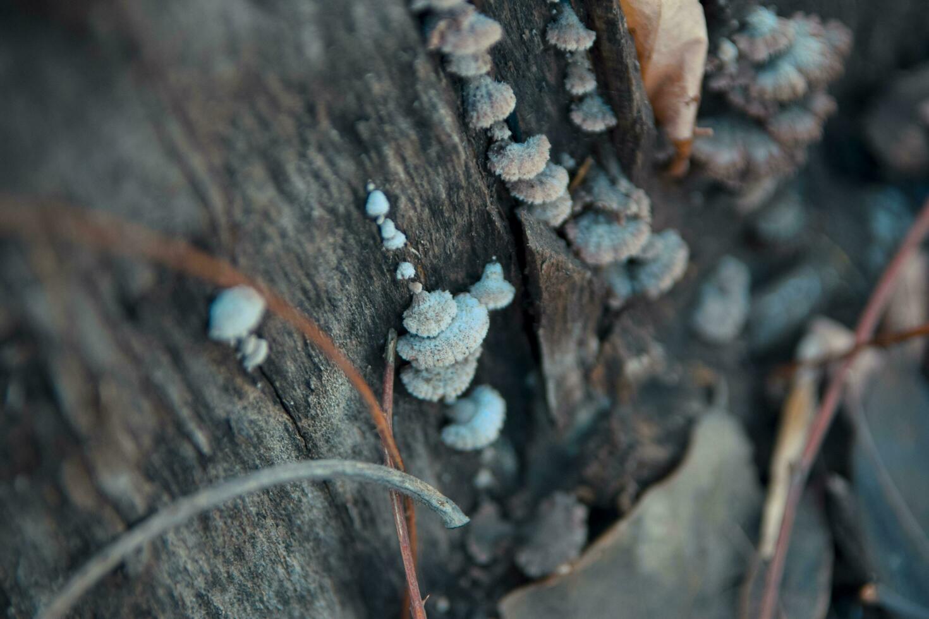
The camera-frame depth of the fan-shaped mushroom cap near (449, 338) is 14.0 centimetres.
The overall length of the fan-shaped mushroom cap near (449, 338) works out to 1.7 centimetres.
